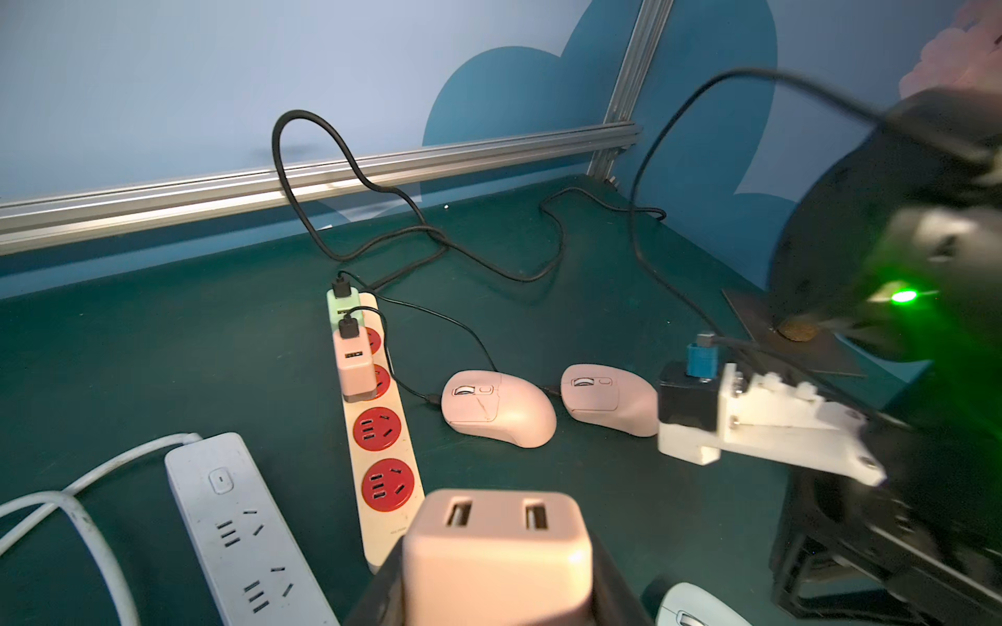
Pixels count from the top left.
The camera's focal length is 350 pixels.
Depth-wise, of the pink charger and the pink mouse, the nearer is the pink charger.
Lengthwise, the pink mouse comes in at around 10cm.
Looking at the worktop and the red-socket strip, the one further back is the worktop.
